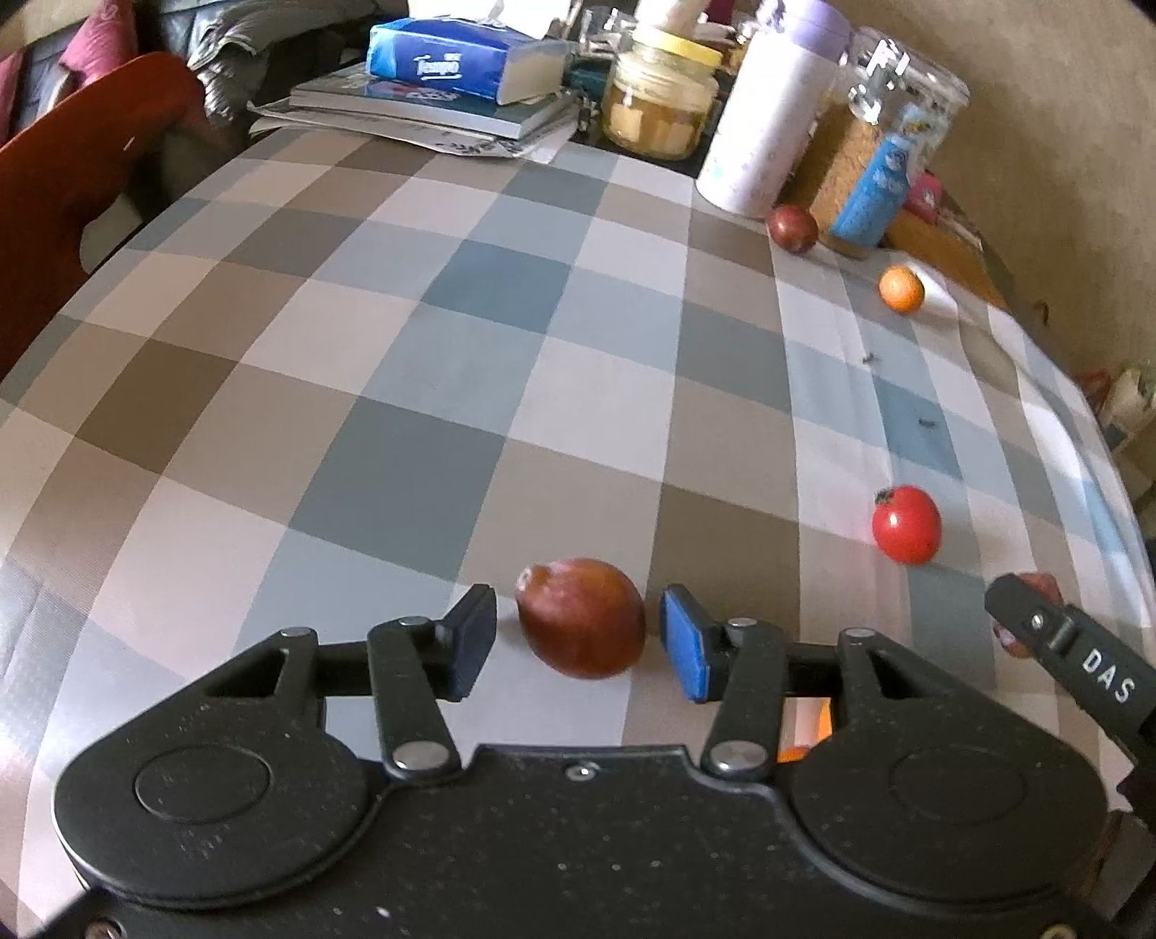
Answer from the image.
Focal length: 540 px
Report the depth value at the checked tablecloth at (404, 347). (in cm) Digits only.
22.7
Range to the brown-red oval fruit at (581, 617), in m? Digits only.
0.139
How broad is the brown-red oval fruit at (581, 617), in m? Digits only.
0.035
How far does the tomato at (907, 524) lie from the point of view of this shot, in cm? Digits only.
20.3
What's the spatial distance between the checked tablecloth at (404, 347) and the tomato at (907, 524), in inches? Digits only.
9.2
